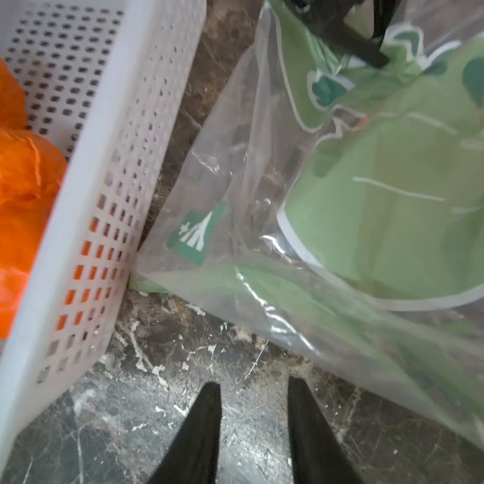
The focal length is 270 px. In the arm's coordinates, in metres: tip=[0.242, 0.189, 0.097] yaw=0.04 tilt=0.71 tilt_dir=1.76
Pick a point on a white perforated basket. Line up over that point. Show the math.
White perforated basket: at (102, 167)
Going straight down, the gripper lands at: (271, 356)
Error right in the image ≈ -0.059 m
Error up in the image ≈ 0.077 m
Image right, in the arm's axes = (cos(yaw), sin(yaw)) = (cos(0.04), sin(0.04)) = (0.999, 0.040)
Image up, in the arm's axes = (-sin(yaw), cos(yaw)) = (-0.040, 0.999)
Move = error right × image right + error up × image up = -0.059 × (0.999, 0.040) + 0.077 × (-0.040, 0.999) = (-0.062, 0.075) m
New position = tip + move = (0.242, 0.189) + (-0.062, 0.075) = (0.180, 0.264) m
Length of the move = √((-0.062)² + 0.075²) = 0.097 m
Lined up to begin with (within 0.02 m)? 0.097 ≥ 0.02, so no
